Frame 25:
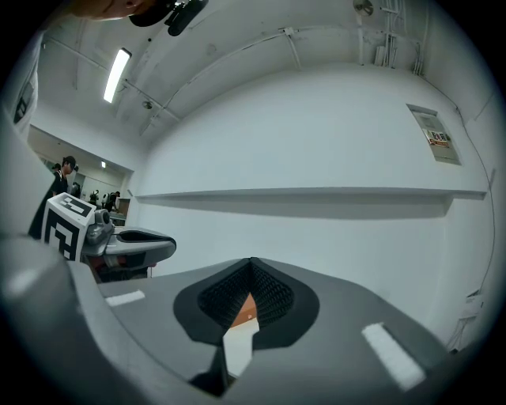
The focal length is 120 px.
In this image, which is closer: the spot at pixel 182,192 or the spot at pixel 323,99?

the spot at pixel 323,99

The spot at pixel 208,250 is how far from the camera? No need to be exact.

1024 mm

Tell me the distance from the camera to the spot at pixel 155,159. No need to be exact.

1995 mm

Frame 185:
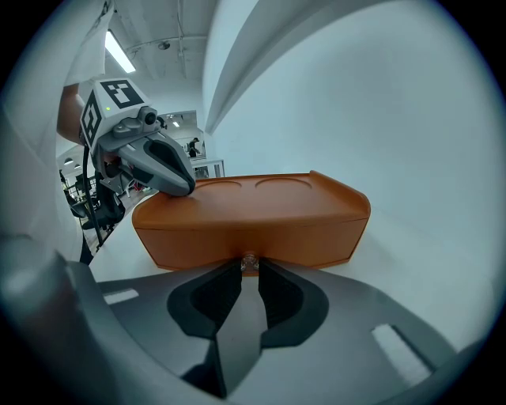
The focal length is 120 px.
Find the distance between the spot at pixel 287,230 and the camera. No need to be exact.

106 mm

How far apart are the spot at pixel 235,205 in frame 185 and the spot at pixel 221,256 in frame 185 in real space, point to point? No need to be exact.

55 mm

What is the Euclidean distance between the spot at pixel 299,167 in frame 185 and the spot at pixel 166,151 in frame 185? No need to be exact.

467 mm

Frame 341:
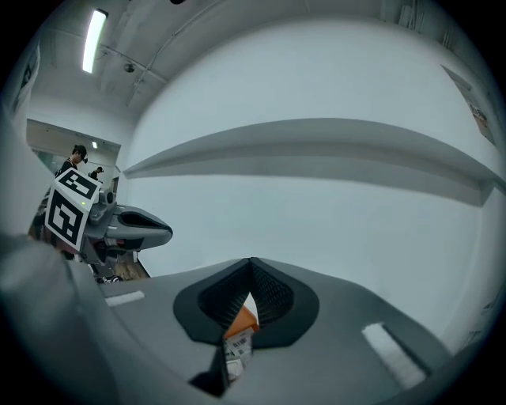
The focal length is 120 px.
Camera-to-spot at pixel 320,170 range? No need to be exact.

422 mm

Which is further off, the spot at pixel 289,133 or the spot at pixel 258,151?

the spot at pixel 258,151

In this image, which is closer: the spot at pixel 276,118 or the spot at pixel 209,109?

the spot at pixel 276,118

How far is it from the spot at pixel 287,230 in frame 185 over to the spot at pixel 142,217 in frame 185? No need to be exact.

169 mm

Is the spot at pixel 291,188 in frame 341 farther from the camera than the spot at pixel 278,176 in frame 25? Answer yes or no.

no

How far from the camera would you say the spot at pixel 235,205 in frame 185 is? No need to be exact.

123 mm

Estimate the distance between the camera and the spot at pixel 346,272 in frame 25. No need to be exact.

526 mm

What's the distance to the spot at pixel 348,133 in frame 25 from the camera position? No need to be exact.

538 mm

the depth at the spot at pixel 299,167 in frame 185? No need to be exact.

479 mm

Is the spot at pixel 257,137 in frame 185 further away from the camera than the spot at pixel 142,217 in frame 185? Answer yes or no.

yes

